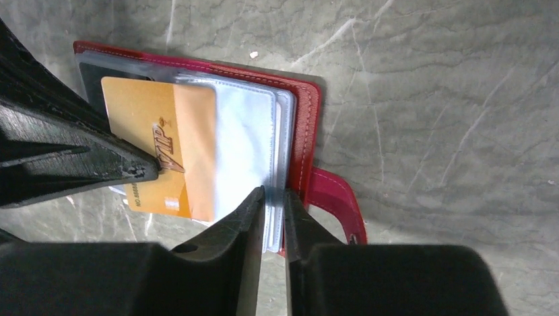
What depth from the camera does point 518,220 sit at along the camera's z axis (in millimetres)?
112

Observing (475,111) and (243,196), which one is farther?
(243,196)

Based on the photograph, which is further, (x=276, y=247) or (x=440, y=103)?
(x=276, y=247)

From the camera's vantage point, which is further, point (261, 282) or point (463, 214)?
point (261, 282)

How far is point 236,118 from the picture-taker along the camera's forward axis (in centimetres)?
14.2

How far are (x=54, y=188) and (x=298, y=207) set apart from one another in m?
0.130

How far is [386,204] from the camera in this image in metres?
0.135

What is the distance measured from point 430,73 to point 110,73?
16.4cm

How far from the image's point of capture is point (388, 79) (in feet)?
0.368

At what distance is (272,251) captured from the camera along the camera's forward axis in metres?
0.173

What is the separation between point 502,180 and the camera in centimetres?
10.9

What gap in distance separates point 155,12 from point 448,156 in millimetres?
153

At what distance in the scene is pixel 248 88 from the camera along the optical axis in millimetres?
134

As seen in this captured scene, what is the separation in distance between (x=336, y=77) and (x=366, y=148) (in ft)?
0.109

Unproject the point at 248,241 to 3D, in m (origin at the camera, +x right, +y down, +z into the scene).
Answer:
(-0.009, 0.025, 0.087)

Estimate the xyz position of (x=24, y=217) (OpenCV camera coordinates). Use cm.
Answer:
(-31.2, 7.3, 36.0)

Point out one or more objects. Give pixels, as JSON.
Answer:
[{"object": "clear inner sleeve", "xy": [246, 145]}]

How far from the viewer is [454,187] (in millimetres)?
118
